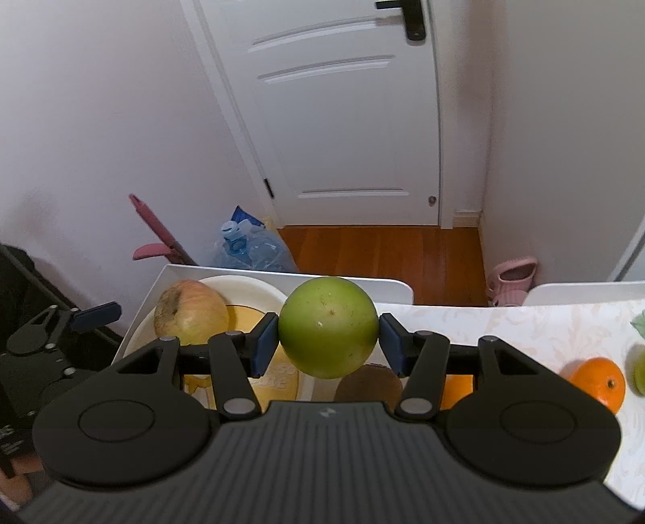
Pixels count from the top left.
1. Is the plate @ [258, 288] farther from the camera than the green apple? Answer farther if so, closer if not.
farther
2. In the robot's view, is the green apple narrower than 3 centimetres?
No.
